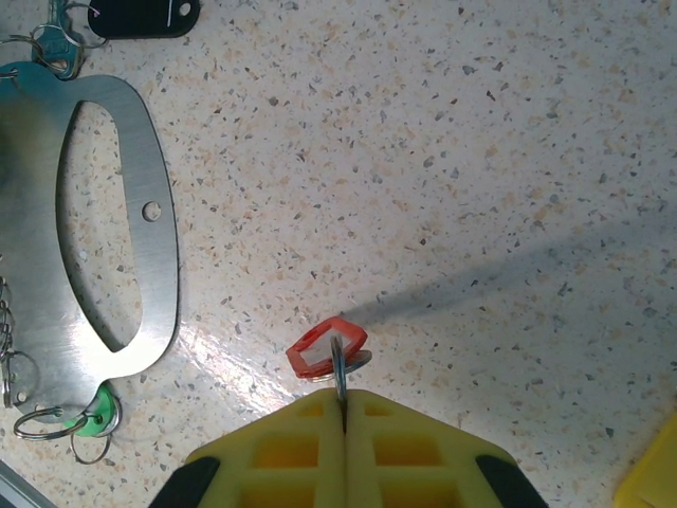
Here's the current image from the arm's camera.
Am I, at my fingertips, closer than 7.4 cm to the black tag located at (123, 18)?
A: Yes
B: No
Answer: B: No
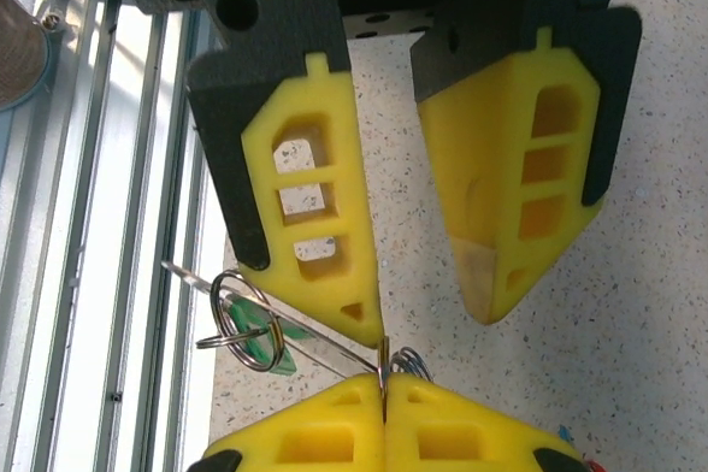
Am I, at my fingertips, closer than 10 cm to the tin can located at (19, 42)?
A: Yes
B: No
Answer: B: No
